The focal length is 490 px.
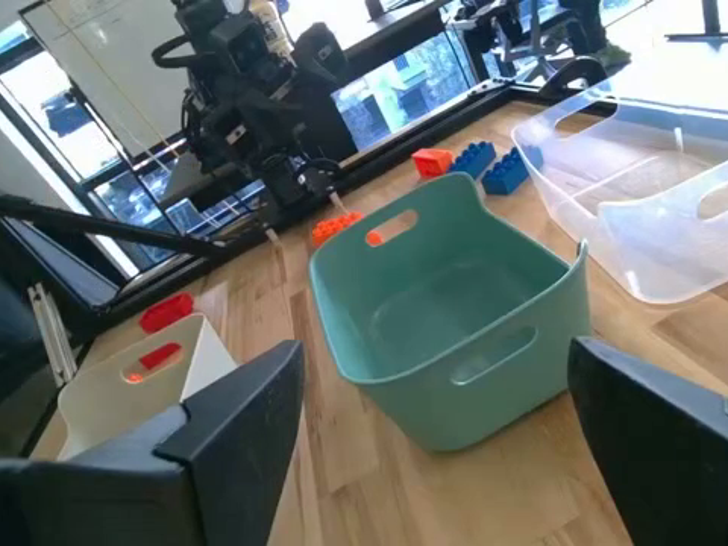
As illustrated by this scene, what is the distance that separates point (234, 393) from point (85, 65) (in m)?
3.07

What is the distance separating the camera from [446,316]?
382 millimetres

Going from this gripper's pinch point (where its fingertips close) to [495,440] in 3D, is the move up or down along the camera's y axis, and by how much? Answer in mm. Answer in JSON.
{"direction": "down", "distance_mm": 76}

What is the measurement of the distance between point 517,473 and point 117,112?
2.97 m

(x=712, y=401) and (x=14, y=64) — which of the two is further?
(x=14, y=64)

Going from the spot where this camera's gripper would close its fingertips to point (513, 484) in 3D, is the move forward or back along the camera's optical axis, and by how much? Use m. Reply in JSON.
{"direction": "forward", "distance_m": 0.139}

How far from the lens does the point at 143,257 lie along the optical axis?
832 millimetres

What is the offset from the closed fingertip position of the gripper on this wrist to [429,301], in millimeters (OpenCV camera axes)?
(38, 5, 301)

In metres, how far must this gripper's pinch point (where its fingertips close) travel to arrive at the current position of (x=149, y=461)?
0.07

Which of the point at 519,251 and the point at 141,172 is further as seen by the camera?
the point at 141,172

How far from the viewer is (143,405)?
43.6 cm

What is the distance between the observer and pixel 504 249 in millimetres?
368

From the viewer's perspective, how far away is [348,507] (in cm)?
28.6

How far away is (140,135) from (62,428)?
2.55m

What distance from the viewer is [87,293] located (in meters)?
0.76

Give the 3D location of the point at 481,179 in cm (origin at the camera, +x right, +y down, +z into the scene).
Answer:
(12.6, -9.9, 51.9)

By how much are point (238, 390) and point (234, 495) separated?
1.6 cm

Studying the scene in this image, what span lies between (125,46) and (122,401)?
8.834ft

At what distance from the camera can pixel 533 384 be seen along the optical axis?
0.26m

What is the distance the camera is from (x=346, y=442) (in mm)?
329

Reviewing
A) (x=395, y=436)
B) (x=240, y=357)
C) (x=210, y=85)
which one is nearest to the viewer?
(x=395, y=436)

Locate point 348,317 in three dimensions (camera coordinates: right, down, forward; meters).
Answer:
(-0.012, 0.036, 0.394)

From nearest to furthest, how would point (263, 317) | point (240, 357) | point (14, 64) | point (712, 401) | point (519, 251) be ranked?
point (712, 401), point (519, 251), point (240, 357), point (263, 317), point (14, 64)

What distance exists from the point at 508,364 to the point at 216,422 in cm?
19.8

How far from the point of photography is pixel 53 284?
715 millimetres

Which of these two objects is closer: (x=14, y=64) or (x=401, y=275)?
(x=401, y=275)

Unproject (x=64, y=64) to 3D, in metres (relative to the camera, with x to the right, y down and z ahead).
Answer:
(-1.518, -1.059, 2.577)
